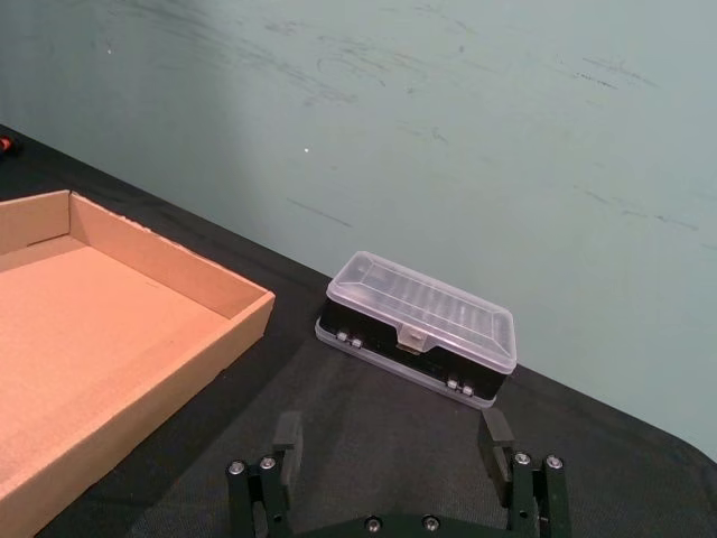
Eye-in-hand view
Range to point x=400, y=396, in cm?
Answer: In camera coordinates, point x=400, y=396 has a depth of 33 cm.
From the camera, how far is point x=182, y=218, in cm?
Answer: From the viewpoint of this photo, point x=182, y=218 is 46 cm away.
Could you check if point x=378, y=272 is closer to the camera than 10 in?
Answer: No.
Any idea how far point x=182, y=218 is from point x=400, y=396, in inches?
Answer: Point x=182, y=218 and point x=400, y=396 sit about 12 in from each other.
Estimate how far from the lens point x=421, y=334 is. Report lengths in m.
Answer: Point x=421, y=334 is at a depth of 0.33 m.
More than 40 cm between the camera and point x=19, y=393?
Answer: No.
